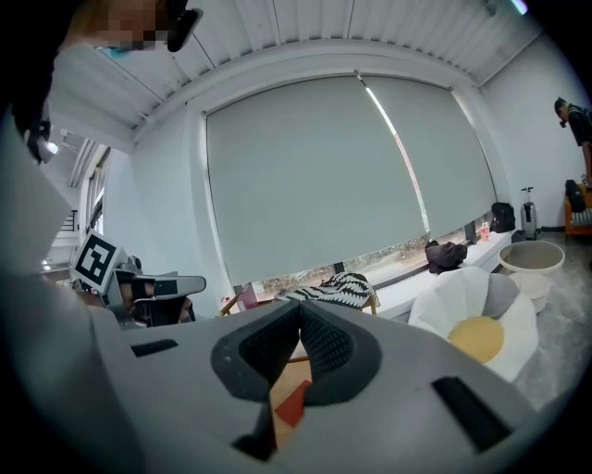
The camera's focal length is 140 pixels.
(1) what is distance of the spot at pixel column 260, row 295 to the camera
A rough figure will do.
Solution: 135 centimetres
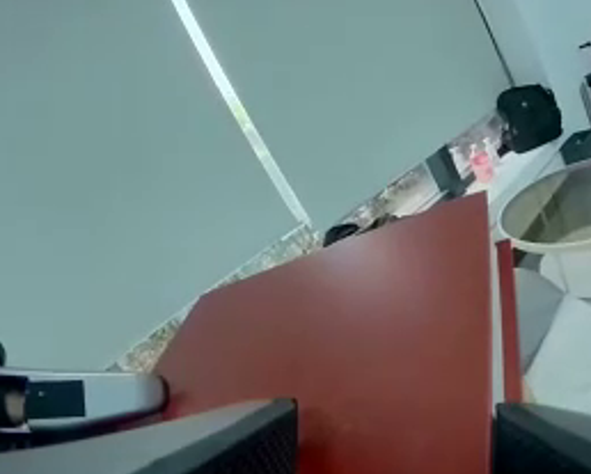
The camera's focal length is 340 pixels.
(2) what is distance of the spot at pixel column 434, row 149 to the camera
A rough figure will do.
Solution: 152 centimetres
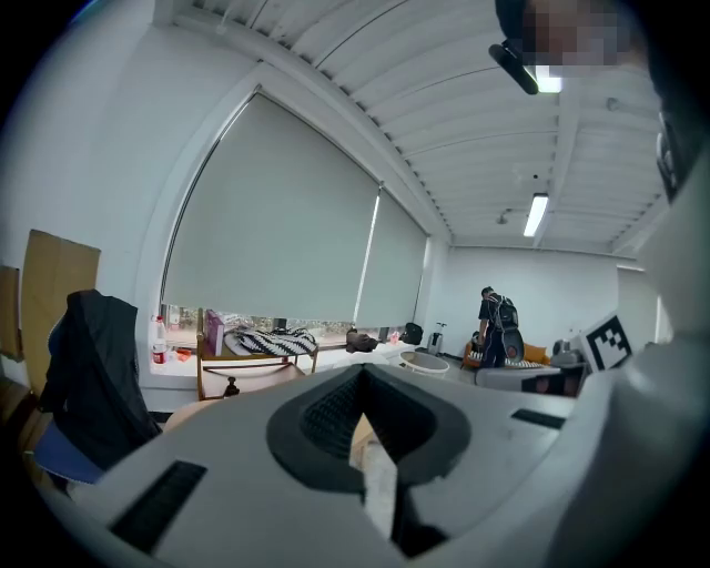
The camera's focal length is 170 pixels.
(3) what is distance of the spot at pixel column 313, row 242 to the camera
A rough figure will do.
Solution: 146 centimetres
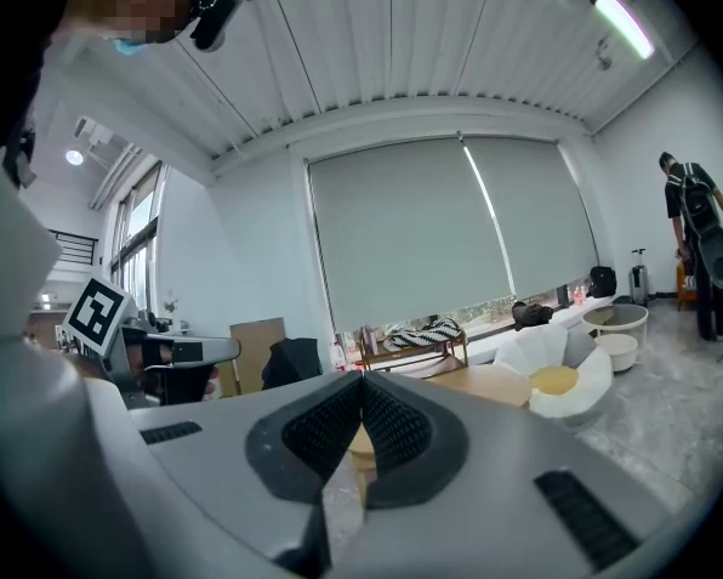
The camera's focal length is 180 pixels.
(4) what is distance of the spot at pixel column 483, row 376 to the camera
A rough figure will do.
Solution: 88 centimetres
